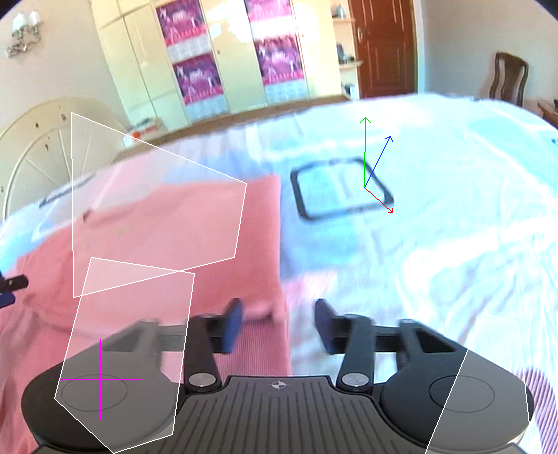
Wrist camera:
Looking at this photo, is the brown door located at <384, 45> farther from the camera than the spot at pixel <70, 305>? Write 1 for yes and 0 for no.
1
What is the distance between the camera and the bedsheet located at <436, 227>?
approx. 225mm
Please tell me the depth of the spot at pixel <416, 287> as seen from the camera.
approx. 189mm
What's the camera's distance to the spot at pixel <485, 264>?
approx. 183mm
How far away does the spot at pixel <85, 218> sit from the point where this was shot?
approx. 374mm
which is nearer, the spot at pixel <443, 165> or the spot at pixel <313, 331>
the spot at pixel <313, 331>
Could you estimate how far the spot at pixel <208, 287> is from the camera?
approx. 220mm
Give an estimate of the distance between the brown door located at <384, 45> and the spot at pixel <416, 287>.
approx. 3278mm
